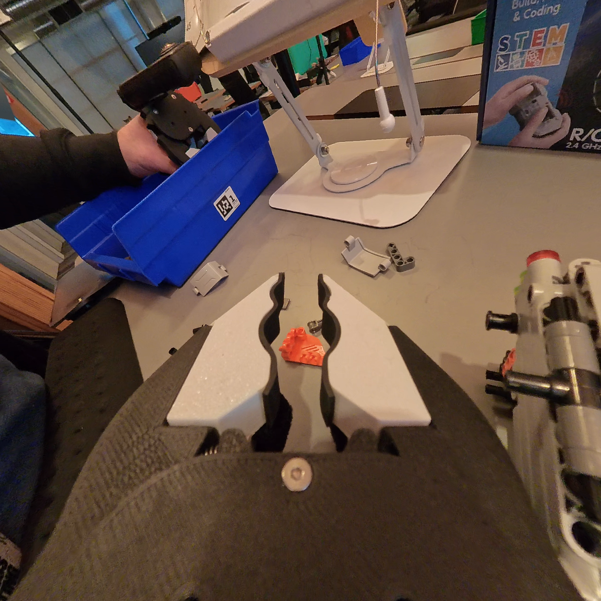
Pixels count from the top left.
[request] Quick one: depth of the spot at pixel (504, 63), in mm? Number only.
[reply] 217
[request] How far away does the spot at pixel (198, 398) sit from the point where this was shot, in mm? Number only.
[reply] 68
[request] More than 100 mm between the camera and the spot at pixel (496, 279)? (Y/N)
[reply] Y
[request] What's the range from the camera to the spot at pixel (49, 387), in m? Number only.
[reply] 0.269
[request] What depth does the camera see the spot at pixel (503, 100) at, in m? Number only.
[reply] 0.234
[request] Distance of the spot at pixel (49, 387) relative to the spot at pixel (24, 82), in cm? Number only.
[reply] 656.3
